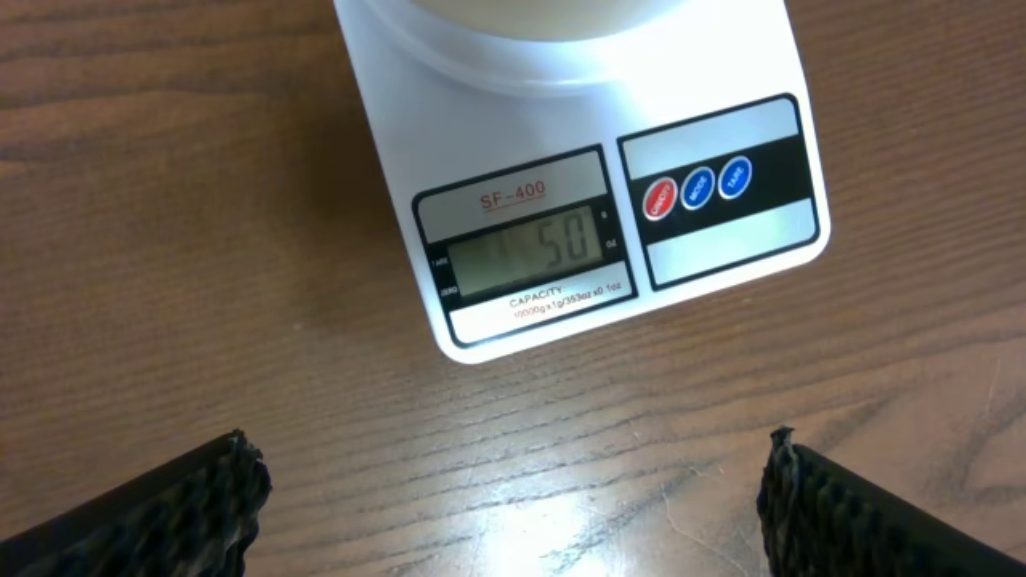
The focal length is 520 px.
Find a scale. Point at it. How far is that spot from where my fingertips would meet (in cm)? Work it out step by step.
Where the fingertips would meet: pixel (511, 474), depth ≈ 9.5 cm
Scale: pixel (600, 162), depth ≈ 17.7 cm
Ahead = object depth − fingertip depth = 17.7 − 9.5 = 8.2 cm
Right of the fingertips ≈ 2.9 cm
Down from the fingertips ≈ -7.7 cm
Total distance = √(ahead² + right² + down²) = √(8.2² + 2.9² + (-7.7)²) = 11.6 cm
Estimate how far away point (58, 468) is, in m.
0.182
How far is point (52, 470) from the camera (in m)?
0.181
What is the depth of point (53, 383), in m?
0.181
